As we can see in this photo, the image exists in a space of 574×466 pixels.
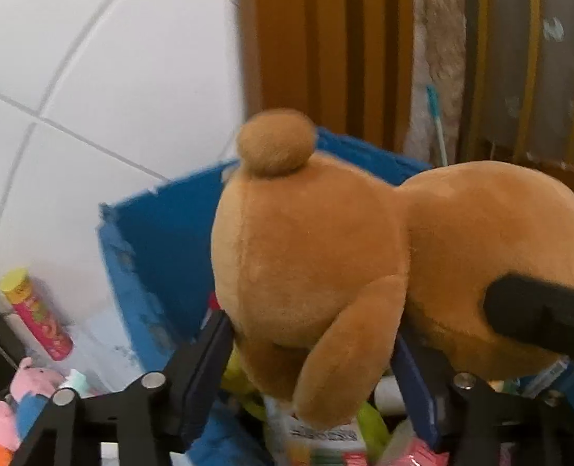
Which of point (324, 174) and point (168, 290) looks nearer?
point (324, 174)

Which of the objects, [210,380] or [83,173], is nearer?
[210,380]

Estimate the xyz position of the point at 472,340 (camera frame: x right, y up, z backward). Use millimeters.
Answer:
(60, -35, -88)

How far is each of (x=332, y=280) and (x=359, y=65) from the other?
2.355 feet

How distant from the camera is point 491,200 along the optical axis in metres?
0.093

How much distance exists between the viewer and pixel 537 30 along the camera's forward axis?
671 mm

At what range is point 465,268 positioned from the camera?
0.091 metres

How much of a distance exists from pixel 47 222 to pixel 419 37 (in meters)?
1.080

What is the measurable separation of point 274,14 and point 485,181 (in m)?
0.590

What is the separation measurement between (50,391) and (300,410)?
21.16 inches

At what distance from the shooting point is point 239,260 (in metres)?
0.096

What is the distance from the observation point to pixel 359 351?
0.091 metres

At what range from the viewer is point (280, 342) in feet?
0.340

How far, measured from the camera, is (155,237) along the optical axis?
0.457 meters

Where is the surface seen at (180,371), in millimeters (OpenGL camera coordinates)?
(-31, -39, -82)

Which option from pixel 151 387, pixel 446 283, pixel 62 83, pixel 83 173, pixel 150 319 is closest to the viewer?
pixel 151 387

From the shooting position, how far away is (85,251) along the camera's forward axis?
1.949ft

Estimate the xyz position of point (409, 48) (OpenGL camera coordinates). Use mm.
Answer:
(329, 509, -729)

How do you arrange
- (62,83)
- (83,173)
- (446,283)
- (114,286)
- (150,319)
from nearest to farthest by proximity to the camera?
(446,283)
(150,319)
(114,286)
(62,83)
(83,173)

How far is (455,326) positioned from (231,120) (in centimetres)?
69.4

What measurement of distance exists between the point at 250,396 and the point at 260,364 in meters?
0.217

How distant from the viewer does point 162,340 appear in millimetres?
205

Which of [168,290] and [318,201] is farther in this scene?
[168,290]
